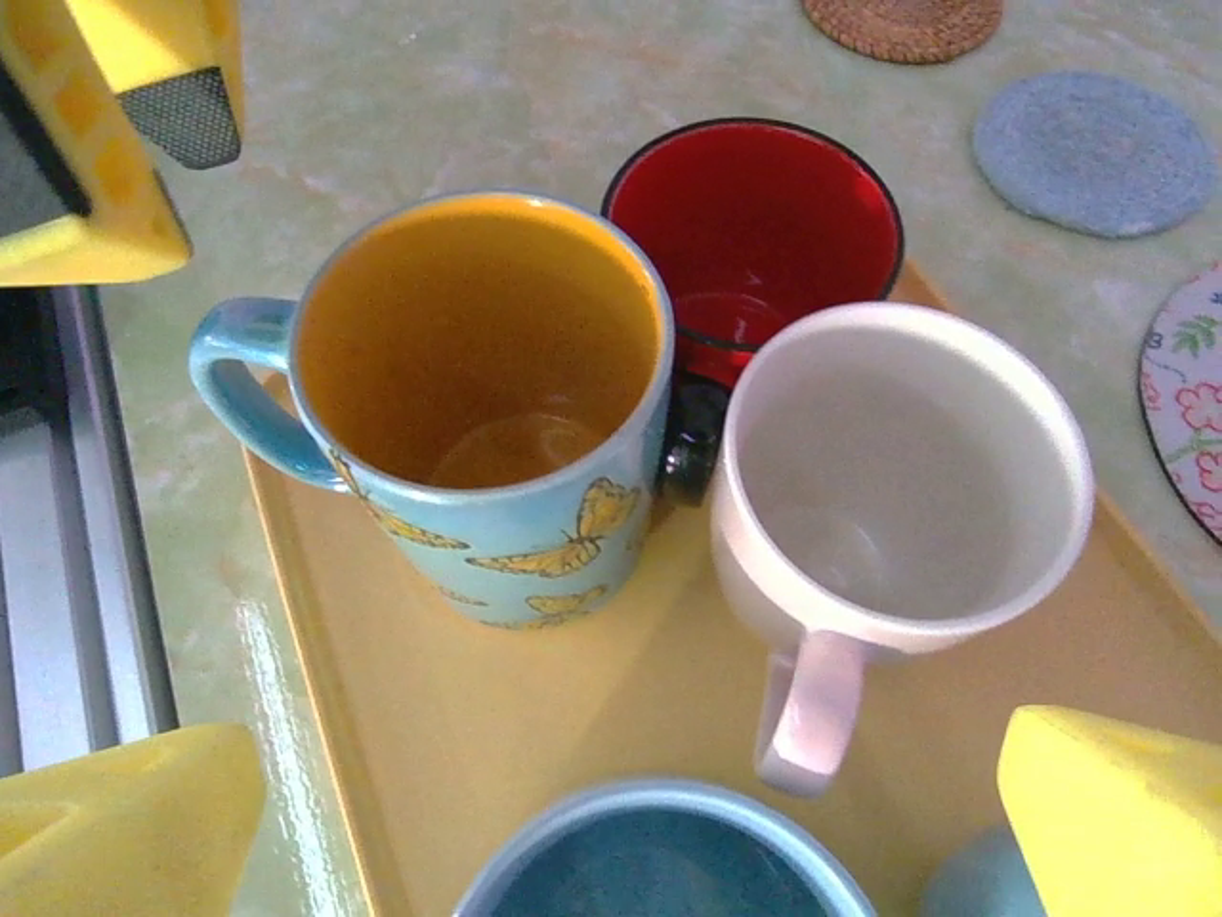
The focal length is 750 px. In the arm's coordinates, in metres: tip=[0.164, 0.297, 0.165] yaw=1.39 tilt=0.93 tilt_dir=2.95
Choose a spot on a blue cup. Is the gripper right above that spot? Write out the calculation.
Blue cup: at (634, 849)
Where the gripper would land: (630, 794)
Offset right in the picture ≈ 0.001 m
Offset up in the picture ≈ -0.010 m
Picture right, in the arm's axes = (cos(yaw), sin(yaw)) = (cos(1.39), sin(1.39)) = (0.180, 0.984)
Picture up, in the arm's axes = (-sin(yaw), cos(yaw)) = (-0.984, 0.180)
Move = offset right × picture right + offset up × picture up = 0.001 × (0.180, 0.984) + (-0.010) × (-0.984, 0.180) = (0.010, -0.001) m
Target = tip + move = (0.164, 0.297) + (0.010, -0.001) = (0.174, 0.296) m
Length of the move = √(0.010² + (-0.001)²) = 0.010 m
Lined up (within 0.02 m)? 0.010 < 0.02, so yes
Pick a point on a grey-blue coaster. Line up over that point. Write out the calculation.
Grey-blue coaster: at (1089, 151)
Where the gripper would land: (630, 794)
Offset right in the picture ≈ 0.222 m
Offset up in the picture ≈ 0.274 m
Picture right, in the arm's axes = (cos(yaw), sin(yaw)) = (cos(1.39), sin(1.39)) = (0.180, 0.984)
Picture up, in the arm's axes = (-sin(yaw), cos(yaw)) = (-0.984, 0.180)
Move = offset right × picture right + offset up × picture up = 0.222 × (0.180, 0.984) + 0.274 × (-0.984, 0.180) = (-0.230, 0.268) m
Target = tip + move = (0.164, 0.297) + (-0.230, 0.268) = (-0.066, 0.565) m
Length of the move = √((-0.230)² + 0.268²) = 0.353 m
Lined up before the move (within 0.02 m)? 0.353 ≥ 0.02, so no
